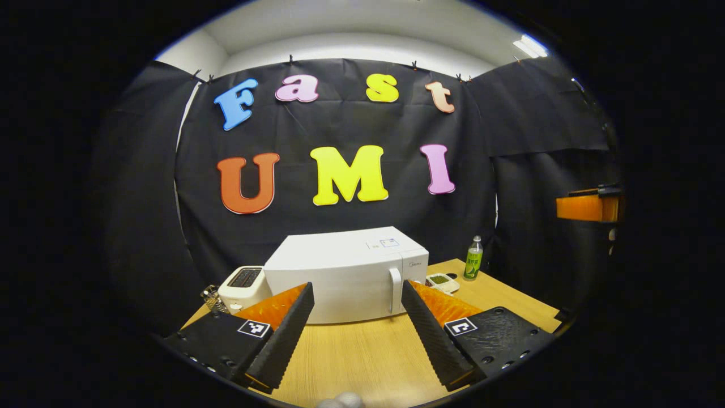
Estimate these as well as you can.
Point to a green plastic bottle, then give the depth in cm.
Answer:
(472, 258), 53.5 centimeters
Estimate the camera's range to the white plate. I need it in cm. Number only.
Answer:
white plate not visible
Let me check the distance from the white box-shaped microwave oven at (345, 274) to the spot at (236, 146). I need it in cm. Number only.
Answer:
76.8
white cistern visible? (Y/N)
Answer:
N
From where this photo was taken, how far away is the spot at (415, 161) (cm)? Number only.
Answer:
83.3
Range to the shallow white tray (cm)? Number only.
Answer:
can't see any shallow white tray
